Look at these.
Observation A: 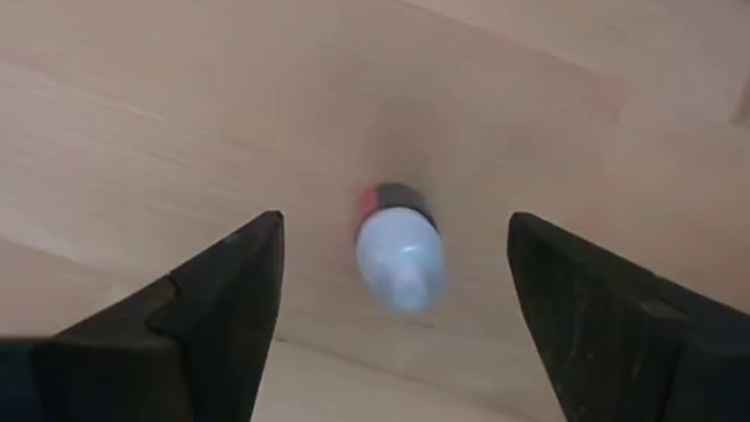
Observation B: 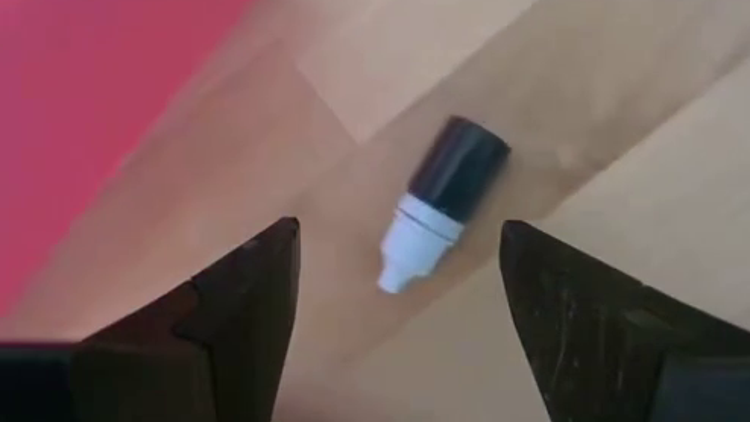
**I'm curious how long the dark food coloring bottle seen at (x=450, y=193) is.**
Roughly 5.2 cm.

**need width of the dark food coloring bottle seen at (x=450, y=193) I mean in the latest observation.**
Roughly 1.8 cm.

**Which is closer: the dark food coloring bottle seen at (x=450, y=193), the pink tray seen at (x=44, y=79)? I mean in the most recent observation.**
The dark food coloring bottle.

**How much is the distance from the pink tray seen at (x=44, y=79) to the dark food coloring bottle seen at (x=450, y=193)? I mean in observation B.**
Roughly 16.4 cm.

